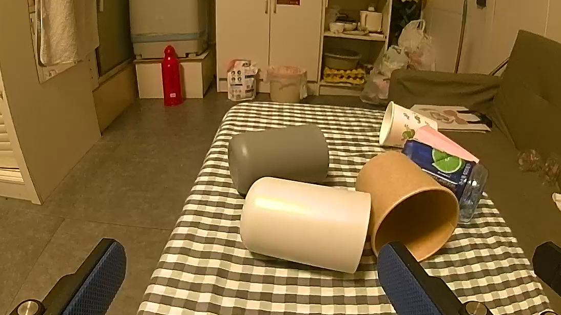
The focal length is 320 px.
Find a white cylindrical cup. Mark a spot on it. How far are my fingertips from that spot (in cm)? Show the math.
Where the fingertips would meet: at (249, 236), depth ≈ 13.1 cm
White cylindrical cup: at (314, 225), depth ≈ 23.2 cm
Forward = object depth − fingertip depth = 23.2 − 13.1 = 10.1 cm
Right of the fingertips ≈ 5.0 cm
Down from the fingertips ≈ 1.9 cm
Straight-line distance = √(forward² + right² + down²) = √(10.1² + 5.0² + 1.9²) = 11.4 cm
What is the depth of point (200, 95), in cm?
207.3
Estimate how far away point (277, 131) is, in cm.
34.8
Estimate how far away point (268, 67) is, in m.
2.014
